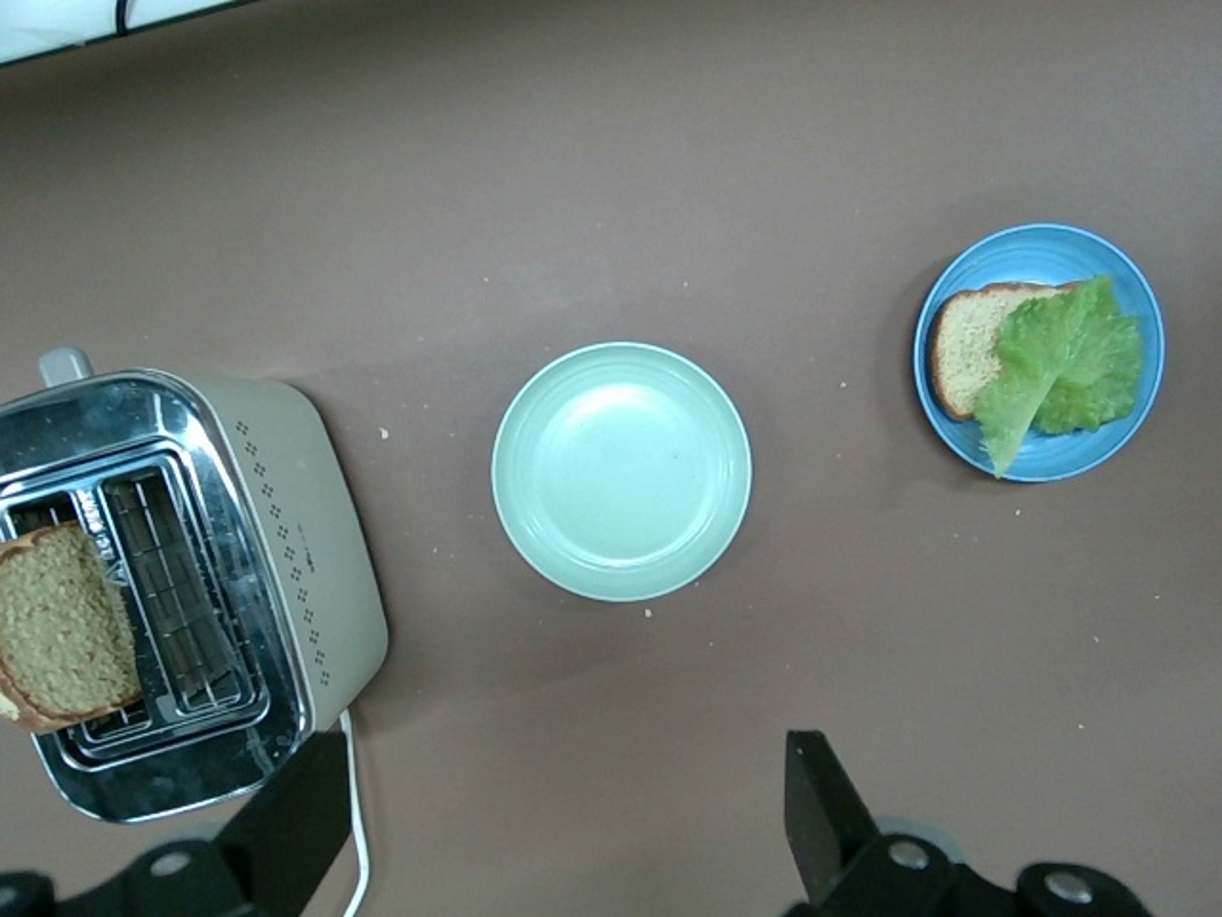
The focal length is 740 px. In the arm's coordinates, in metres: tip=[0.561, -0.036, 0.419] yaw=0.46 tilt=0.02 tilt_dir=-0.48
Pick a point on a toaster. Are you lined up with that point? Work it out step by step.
Toaster: at (205, 488)
Where the gripper would land: (600, 492)
Error right in the picture ≈ -0.214 m
Error up in the picture ≈ 0.030 m
Picture right, in the arm's axes = (cos(yaw), sin(yaw)) = (cos(0.46), sin(0.46)) = (0.896, 0.444)
Picture up, in the arm's axes = (-sin(yaw), cos(yaw)) = (-0.444, 0.896)
Move = error right * picture right + error up * picture up = -0.214 * (0.896, 0.444) + 0.030 * (-0.444, 0.896) = (-0.205, -0.068) m
Target = tip + move = (0.561, -0.036) + (-0.205, -0.068) = (0.356, -0.104) m
Length of the move = sqrt((-0.205)^2 + (-0.068)^2) = 0.216 m
Lined up (within 0.02 m)? 0.216 >= 0.02, so no
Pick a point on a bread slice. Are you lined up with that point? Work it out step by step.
Bread slice: at (65, 631)
Where the gripper would land: (600, 492)
Error right in the picture ≈ -0.287 m
Error up in the picture ≈ -0.044 m
Picture right, in the arm's axes = (cos(yaw), sin(yaw)) = (cos(0.46), sin(0.46)) = (0.896, 0.444)
Picture up, in the arm's axes = (-sin(yaw), cos(yaw)) = (-0.444, 0.896)
Move = error right * picture right + error up * picture up = -0.287 * (0.896, 0.444) + (-0.044) * (-0.444, 0.896) = (-0.238, -0.167) m
Target = tip + move = (0.561, -0.036) + (-0.238, -0.167) = (0.323, -0.203) m
Length of the move = sqrt((-0.238)^2 + (-0.167)^2) = 0.291 m
Lined up (within 0.02 m)? 0.291 >= 0.02, so no
